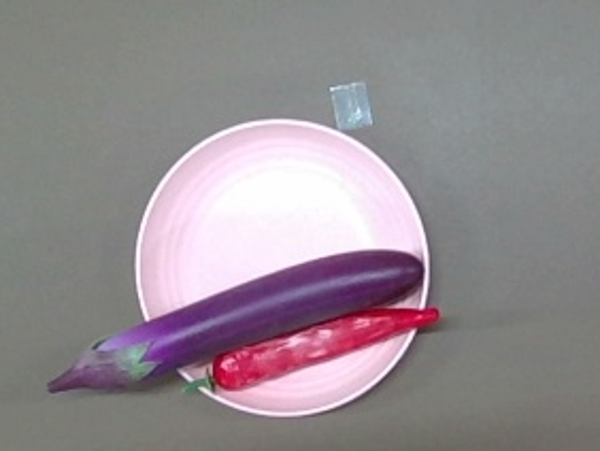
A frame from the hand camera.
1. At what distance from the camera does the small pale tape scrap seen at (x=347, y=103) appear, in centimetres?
58.0
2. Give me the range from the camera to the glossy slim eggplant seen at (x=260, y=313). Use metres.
0.539
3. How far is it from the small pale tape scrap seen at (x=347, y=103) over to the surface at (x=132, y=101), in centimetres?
15.0
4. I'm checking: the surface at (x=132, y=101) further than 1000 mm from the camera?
no
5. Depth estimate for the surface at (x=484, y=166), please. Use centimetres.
56.3
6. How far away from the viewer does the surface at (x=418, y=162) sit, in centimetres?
57.1
